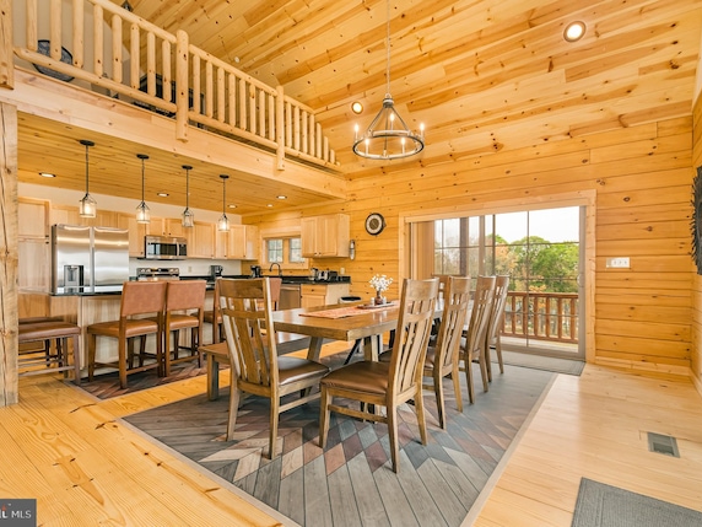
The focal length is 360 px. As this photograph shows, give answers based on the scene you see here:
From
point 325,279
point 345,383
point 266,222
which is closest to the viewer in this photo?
point 345,383

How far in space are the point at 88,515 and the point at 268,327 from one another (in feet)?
3.64

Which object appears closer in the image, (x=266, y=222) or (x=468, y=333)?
(x=468, y=333)

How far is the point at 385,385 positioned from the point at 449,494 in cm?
59

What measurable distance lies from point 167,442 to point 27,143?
337 centimetres

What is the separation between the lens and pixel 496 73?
399 cm

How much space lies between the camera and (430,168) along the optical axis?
5307mm

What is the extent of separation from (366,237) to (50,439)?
4567 mm

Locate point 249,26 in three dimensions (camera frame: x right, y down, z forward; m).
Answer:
(-1.31, -3.05, 4.61)

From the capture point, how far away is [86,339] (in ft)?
11.2

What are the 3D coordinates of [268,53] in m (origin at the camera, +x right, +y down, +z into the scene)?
(-1.12, -2.84, 4.84)

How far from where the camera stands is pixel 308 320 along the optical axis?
2.39m

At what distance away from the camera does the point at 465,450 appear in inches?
86.3

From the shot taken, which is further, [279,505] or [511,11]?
[511,11]

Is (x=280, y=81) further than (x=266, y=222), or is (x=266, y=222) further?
(x=266, y=222)

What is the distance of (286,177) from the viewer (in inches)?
193

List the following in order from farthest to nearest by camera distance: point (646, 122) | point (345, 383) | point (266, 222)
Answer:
point (266, 222) → point (646, 122) → point (345, 383)

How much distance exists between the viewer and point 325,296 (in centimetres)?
579

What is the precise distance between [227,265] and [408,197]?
433cm

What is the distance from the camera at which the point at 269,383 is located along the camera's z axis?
6.91ft

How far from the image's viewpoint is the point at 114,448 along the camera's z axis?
2.14 m

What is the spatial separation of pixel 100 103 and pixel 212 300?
227 cm

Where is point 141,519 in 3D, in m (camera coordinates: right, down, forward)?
(-0.91, 1.12, 1.55)
